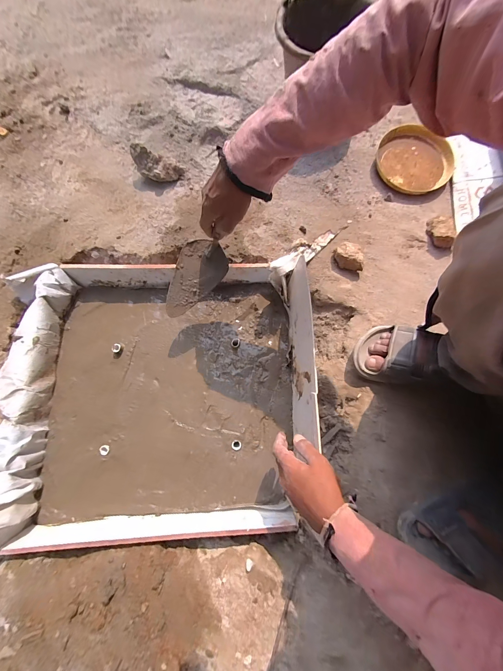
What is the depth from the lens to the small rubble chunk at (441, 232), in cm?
57.6
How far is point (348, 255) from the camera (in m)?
0.545
